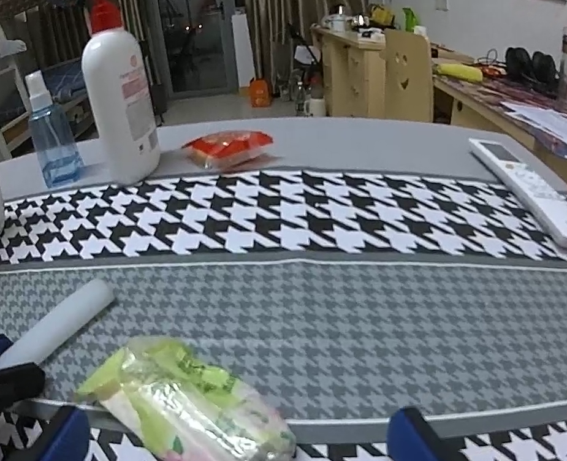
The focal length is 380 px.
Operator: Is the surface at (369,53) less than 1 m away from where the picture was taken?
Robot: nope
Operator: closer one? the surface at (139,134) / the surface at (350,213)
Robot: the surface at (350,213)
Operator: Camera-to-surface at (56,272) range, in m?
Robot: roughly 0.228 m
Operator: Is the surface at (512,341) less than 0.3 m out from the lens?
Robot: yep
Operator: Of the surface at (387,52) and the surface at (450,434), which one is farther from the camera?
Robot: the surface at (387,52)
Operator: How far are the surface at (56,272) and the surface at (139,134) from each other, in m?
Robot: roughly 0.150 m
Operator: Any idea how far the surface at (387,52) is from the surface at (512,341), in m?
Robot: roughly 1.180 m
